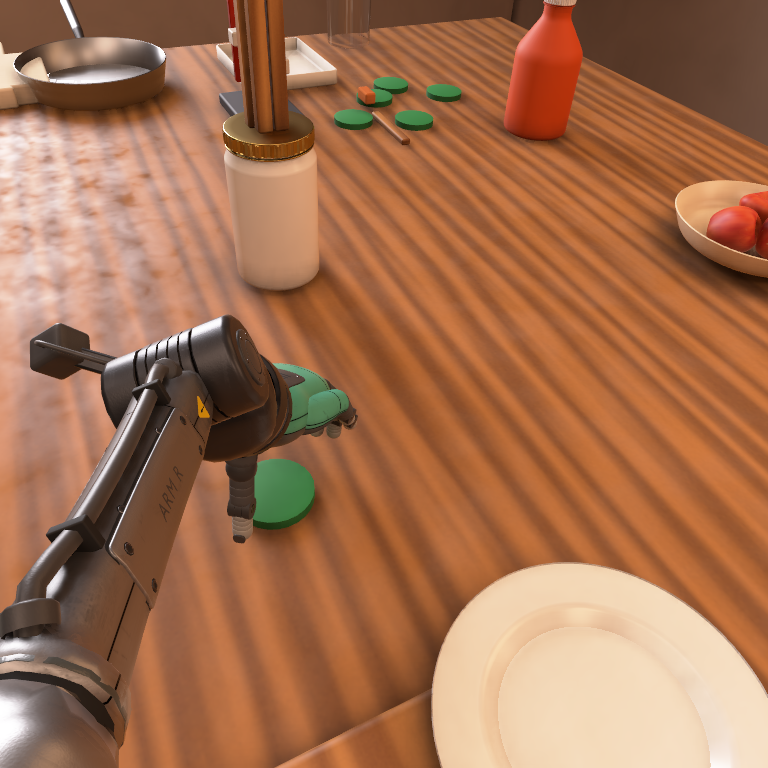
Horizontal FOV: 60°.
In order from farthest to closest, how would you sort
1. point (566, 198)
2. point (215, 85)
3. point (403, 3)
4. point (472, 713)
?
point (403, 3)
point (215, 85)
point (566, 198)
point (472, 713)

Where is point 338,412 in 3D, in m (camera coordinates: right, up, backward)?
(-0.032, -0.020, -0.471)

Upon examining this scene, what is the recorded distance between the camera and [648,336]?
75.7cm

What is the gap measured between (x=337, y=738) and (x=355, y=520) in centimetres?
17.8

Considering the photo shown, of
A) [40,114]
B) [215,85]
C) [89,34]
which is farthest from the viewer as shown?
[89,34]

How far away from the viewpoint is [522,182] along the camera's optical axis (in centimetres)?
102.7

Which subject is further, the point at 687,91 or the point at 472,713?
the point at 687,91

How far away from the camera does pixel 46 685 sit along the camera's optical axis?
0.143 meters

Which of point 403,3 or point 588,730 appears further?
point 403,3

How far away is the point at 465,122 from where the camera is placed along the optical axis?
3.910 ft

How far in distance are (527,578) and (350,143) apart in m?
0.841

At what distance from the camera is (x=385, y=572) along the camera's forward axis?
1.704 feet

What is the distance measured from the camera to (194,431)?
0.275 m

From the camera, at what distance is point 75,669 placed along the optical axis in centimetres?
14.9

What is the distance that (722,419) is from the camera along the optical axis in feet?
2.175

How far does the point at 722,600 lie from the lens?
51.5cm

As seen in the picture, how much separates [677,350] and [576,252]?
211 millimetres

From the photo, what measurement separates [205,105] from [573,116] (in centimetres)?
67.9

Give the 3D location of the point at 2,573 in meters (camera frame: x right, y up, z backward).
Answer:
(-0.291, -0.144, -0.504)

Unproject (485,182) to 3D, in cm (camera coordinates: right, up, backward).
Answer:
(15.7, 31.1, -102.1)

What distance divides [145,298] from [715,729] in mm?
676

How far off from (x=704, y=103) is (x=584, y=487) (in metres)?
2.838

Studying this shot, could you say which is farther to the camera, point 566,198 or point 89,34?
point 89,34
